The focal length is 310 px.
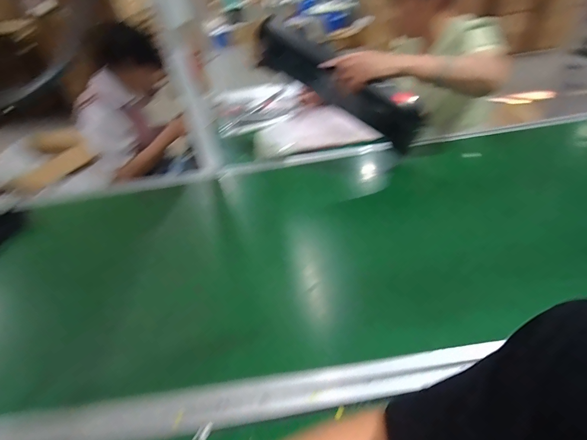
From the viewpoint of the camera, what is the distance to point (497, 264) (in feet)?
2.124

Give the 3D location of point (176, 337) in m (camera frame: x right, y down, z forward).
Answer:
(-0.201, 0.201, 0.534)

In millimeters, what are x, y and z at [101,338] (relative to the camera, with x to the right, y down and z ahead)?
(-398, 246, 646)

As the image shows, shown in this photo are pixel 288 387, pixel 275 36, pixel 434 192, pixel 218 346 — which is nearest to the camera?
pixel 288 387

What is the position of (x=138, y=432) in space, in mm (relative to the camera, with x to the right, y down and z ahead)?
(-193, 265, 390)

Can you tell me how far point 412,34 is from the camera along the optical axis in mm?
1060

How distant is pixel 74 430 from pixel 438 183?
2.404ft

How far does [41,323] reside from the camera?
608 mm

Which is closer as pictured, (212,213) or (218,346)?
(218,346)

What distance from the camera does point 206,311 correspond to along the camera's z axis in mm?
582

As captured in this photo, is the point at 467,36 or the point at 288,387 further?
the point at 467,36

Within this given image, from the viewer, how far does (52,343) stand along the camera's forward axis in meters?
0.592

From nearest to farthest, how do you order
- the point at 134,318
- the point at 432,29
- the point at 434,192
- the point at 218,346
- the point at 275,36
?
the point at 134,318
the point at 218,346
the point at 434,192
the point at 275,36
the point at 432,29

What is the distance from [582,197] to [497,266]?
0.975 ft

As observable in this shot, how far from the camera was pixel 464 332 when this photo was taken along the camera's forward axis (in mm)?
734

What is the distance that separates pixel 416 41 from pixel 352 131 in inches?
17.40

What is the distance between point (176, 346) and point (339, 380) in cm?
28.6

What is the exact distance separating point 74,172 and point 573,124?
1947 mm

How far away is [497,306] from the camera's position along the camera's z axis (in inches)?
26.36

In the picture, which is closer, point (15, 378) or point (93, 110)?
point (15, 378)

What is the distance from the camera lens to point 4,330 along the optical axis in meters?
0.573

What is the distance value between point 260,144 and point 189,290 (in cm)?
59.8

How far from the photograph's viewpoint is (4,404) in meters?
0.490
